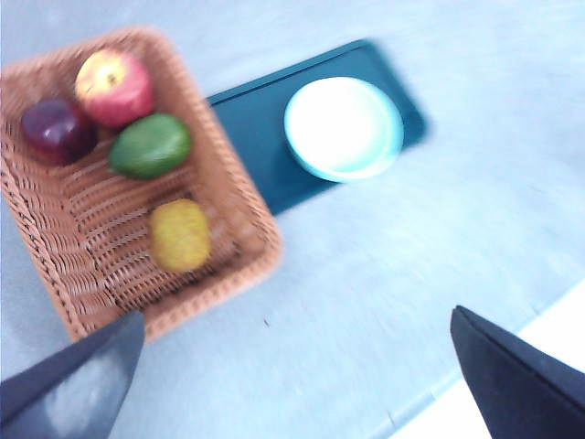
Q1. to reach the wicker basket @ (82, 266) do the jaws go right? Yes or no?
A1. no

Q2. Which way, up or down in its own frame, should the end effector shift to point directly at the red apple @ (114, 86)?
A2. In gripper coordinates, the vertical direction toward the red apple @ (114, 86) is up.

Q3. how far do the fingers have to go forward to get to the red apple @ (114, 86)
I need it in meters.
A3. To be level with the red apple @ (114, 86), the gripper must still advance 0.308 meters.

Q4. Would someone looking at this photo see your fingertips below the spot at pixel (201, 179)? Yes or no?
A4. Yes.

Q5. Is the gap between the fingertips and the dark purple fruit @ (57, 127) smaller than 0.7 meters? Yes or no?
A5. yes

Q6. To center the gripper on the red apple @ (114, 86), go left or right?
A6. In the photo, the red apple @ (114, 86) is found to the left of the gripper.

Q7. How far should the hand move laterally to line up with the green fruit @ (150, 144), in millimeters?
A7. Seen from the wrist camera, the green fruit @ (150, 144) is offset from the fingertips by 145 millimeters left.

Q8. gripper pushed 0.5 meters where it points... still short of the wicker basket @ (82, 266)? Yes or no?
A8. no

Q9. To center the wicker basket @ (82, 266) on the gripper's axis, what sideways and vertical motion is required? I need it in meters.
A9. Aligning the claw with the wicker basket @ (82, 266) in the end effector's frame takes 0.204 meters left and 0.107 meters down.

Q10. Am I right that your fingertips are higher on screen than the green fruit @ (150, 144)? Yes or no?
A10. No.

